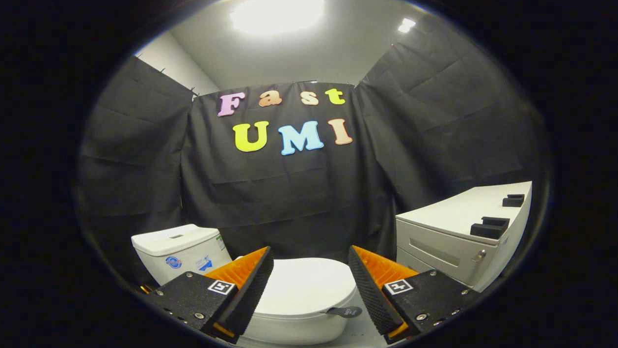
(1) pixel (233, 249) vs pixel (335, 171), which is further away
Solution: Pixel (335, 171)
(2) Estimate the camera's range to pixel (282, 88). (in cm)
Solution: 150 cm
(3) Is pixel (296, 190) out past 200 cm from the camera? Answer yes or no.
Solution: No
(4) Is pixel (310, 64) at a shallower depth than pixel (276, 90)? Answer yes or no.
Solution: No
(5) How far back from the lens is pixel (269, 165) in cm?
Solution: 124 cm
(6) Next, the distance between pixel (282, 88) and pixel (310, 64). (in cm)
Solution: 133 cm
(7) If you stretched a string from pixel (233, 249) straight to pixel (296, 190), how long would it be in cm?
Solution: 73 cm
